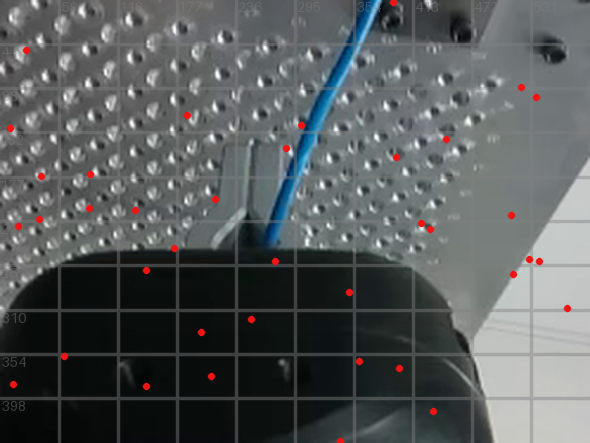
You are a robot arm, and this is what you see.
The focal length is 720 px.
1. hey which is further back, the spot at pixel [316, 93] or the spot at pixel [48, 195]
The spot at pixel [48, 195], by depth.
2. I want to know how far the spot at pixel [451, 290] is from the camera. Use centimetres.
Somewhere near 44.2 cm.
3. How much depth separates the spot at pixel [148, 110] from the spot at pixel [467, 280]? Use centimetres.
Just about 7.6 cm.
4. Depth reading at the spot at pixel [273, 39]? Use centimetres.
Maybe 31.5 cm.
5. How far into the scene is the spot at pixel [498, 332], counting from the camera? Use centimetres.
159.3 cm from the camera.
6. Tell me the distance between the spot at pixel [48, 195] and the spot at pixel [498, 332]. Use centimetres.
Estimated: 134.6 cm.
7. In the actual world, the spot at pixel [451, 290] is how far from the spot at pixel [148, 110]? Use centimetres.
Roughly 21.3 cm.
